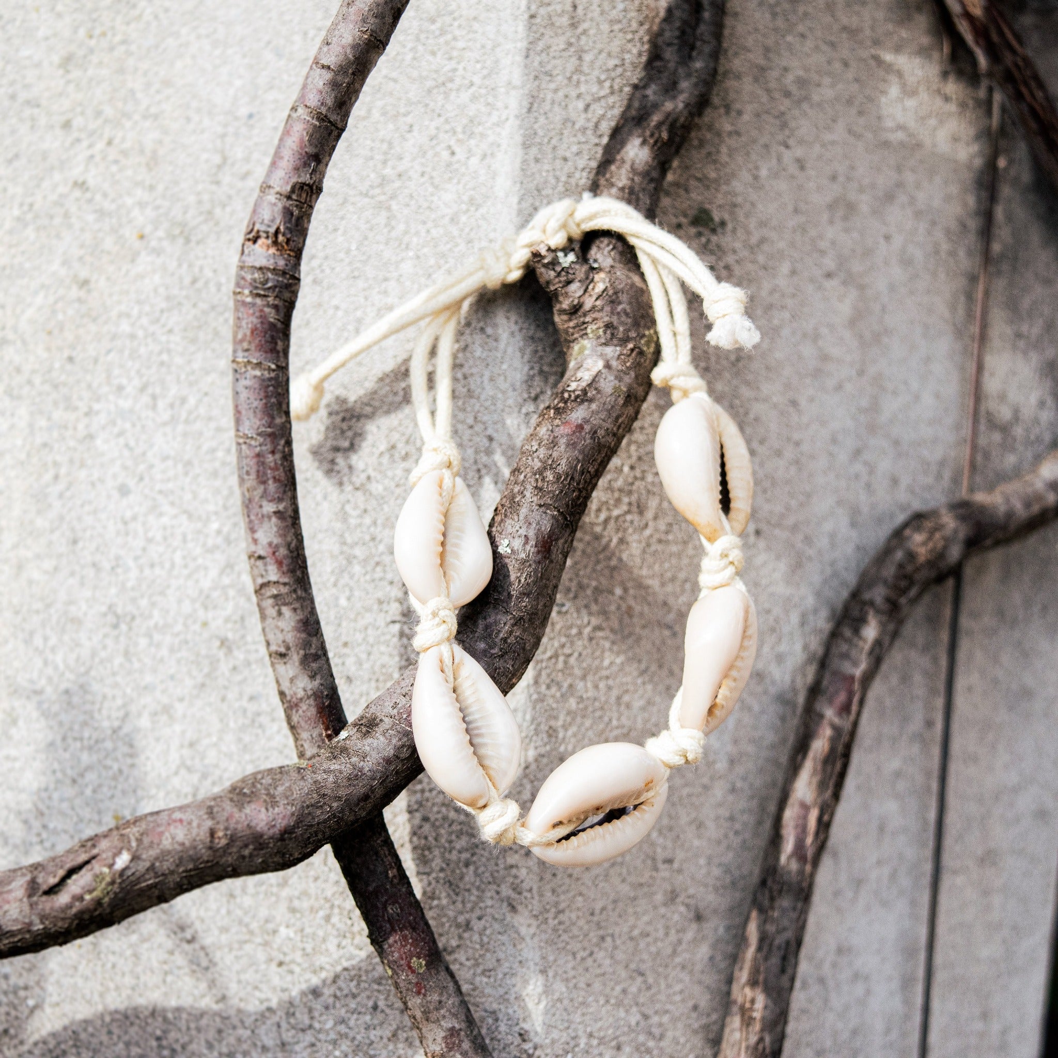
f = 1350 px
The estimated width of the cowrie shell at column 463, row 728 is 0.013 meters.
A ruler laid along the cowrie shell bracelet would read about 0.089 meters.
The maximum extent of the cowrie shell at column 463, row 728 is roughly 0.021 meters.
